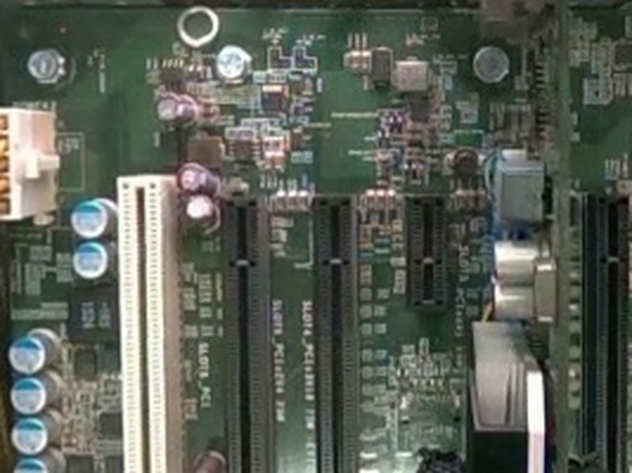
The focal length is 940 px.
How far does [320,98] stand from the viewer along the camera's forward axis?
0.21 m

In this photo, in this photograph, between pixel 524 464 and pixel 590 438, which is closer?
pixel 524 464

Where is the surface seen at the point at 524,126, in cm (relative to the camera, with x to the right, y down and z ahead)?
(4.8, -2.5, 20.9)

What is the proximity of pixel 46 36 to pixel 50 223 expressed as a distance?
4.2 cm

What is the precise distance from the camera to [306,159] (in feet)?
0.71

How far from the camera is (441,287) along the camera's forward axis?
0.21 meters

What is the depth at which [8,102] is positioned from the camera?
222 millimetres

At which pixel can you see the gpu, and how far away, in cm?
[510,448], 13.0 cm

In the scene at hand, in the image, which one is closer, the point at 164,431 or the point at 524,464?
the point at 524,464

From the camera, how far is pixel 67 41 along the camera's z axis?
0.22 meters

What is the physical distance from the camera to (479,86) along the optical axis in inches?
8.26

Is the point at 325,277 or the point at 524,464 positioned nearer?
the point at 524,464

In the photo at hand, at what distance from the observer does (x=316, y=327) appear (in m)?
0.22

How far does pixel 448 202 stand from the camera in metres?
0.21

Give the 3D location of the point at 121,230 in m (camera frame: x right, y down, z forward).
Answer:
(-0.041, -0.002, 0.211)

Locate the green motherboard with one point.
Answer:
(353, 332)

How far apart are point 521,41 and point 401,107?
0.03 m

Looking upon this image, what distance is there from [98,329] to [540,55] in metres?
0.12

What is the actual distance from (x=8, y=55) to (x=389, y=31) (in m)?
0.09
